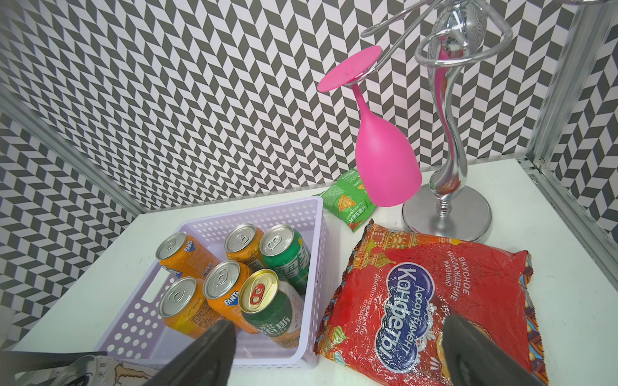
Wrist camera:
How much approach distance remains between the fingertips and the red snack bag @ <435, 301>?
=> 12.8 cm.
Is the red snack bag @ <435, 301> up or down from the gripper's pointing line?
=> Down.
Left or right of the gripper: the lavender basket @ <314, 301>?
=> Left.
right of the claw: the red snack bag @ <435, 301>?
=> Yes.
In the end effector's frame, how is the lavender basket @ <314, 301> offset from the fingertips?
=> 1.8 cm to the left, 15.9 cm down, 14.7 cm forward.
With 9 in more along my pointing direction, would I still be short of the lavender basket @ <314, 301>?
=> No.
